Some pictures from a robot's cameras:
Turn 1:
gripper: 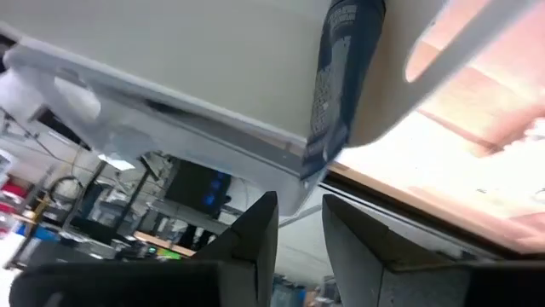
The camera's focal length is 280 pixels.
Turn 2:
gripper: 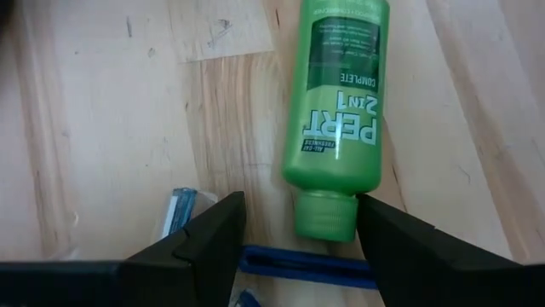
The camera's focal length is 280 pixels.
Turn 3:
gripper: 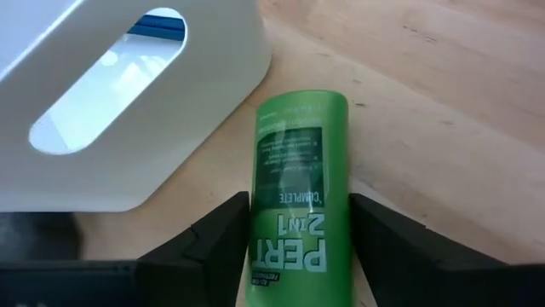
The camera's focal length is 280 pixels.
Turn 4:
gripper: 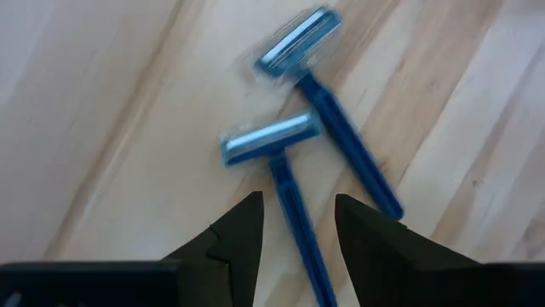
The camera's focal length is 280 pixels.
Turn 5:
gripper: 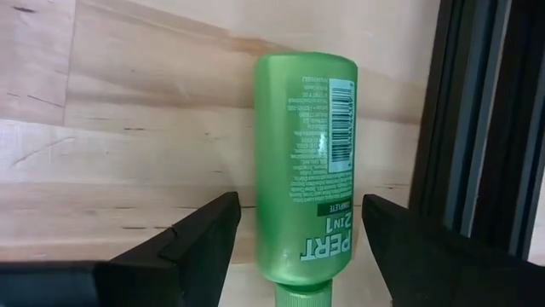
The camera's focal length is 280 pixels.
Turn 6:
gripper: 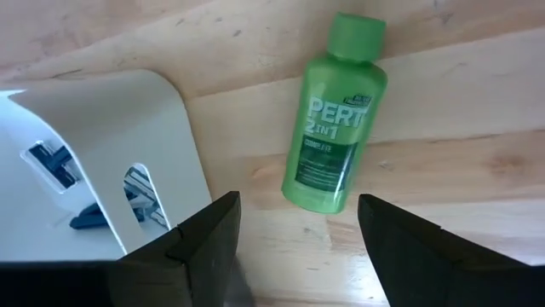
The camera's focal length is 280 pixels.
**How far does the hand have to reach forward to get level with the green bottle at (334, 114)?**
around 2.5 centimeters

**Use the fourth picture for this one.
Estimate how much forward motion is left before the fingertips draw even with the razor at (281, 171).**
around 1.9 centimeters

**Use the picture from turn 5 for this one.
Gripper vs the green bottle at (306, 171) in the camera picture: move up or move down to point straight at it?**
up

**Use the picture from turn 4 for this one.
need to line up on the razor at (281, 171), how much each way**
left: 0.7 centimeters, up: 0.6 centimeters

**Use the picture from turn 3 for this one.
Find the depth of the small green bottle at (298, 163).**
around 9.6 centimeters

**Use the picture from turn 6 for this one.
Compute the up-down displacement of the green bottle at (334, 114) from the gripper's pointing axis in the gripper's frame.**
up: 3.1 centimeters

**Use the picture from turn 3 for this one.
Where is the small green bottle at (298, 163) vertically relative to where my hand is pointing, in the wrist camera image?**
up: 2.0 centimeters

